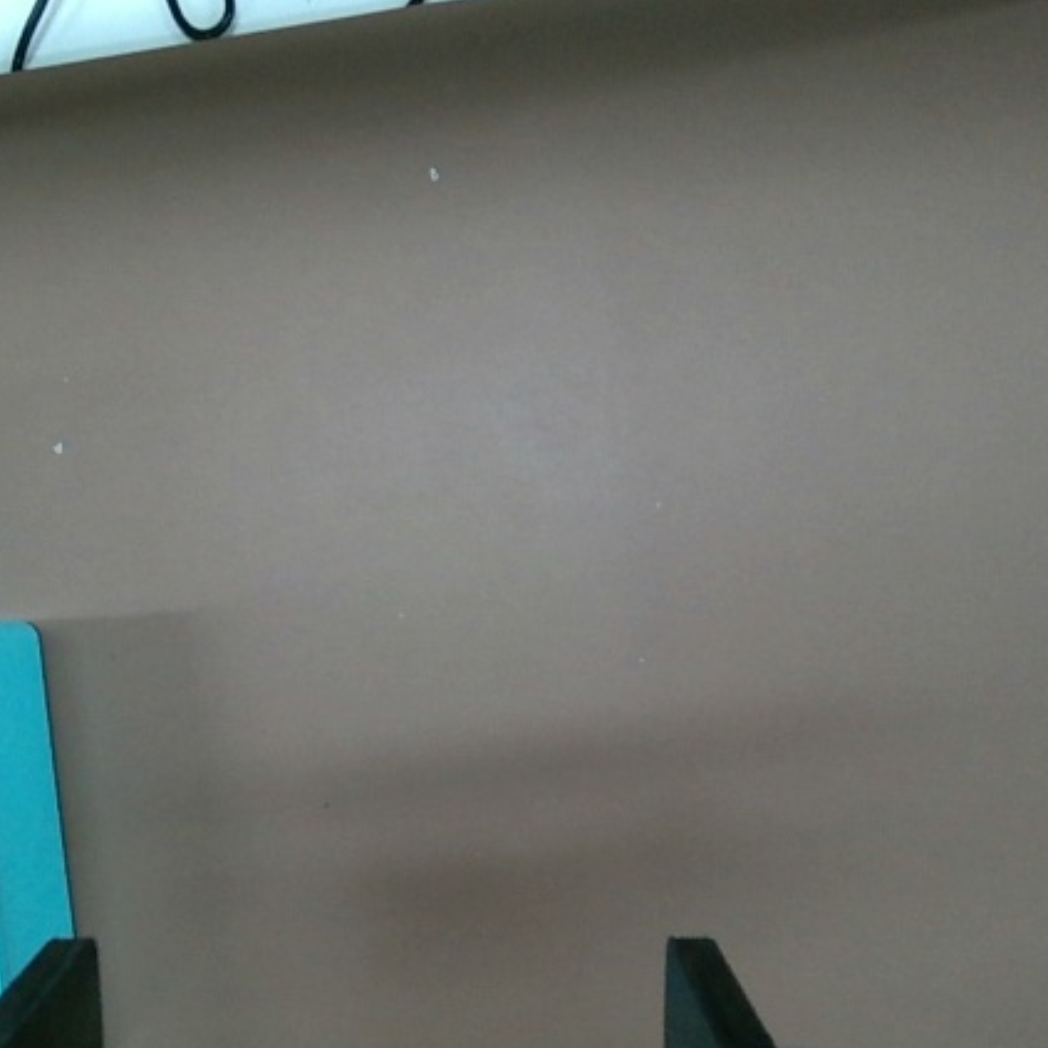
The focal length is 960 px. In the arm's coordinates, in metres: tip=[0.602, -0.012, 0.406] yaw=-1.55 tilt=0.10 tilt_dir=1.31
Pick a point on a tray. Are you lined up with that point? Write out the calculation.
Tray: pixel (8, 779)
Where the gripper would land: (494, 652)
Gap right in the picture ≈ -0.272 m
Gap up in the picture ≈ -0.060 m
Picture right, in the arm's axes = (cos(yaw), sin(yaw)) = (cos(-1.55), sin(-1.55)) = (0.021, -1.000)
Picture up, in the arm's axes = (-sin(yaw), cos(yaw)) = (1.000, 0.021)
Move = gap right × picture right + gap up × picture up = -0.272 × (0.021, -1.000) + (-0.060) × (1.000, 0.021) = (-0.066, 0.271) m
Goal = tip + move = (0.602, -0.012) + (-0.066, 0.271) = (0.536, 0.259) m
Length of the move = √((-0.066)² + 0.271²) = 0.279 m
Lined up (within 0.02 m)? 0.279 ≥ 0.02, so no
